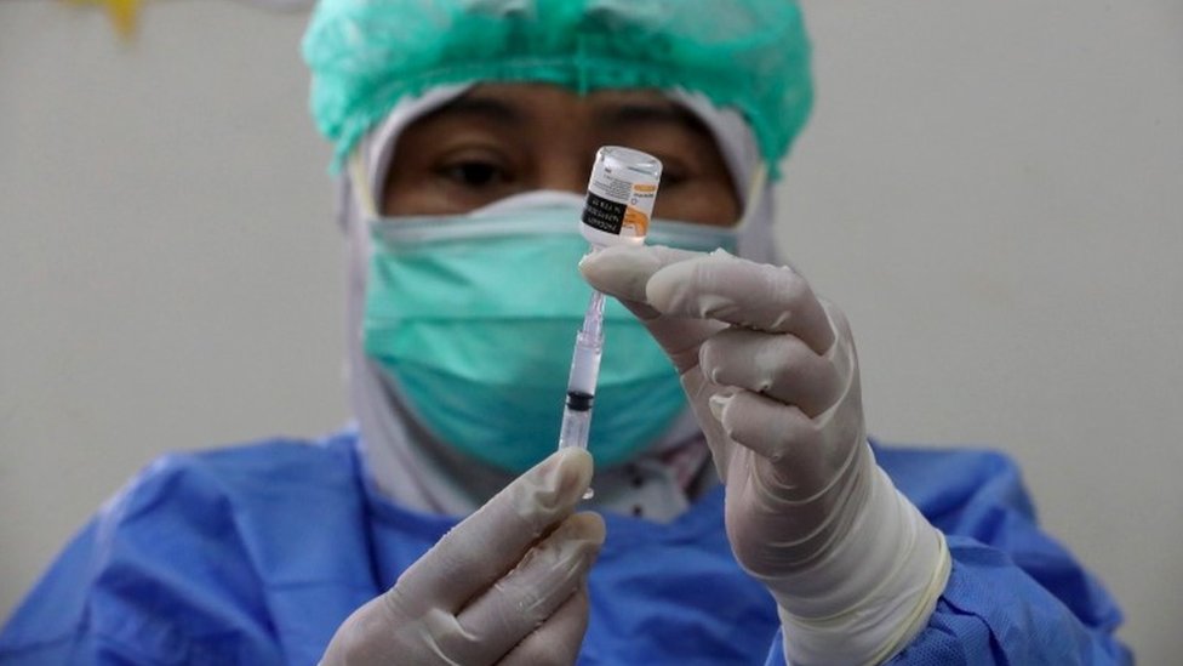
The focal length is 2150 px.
The estimated width of the green face mask located at (512, 334) is 0.150 meters.
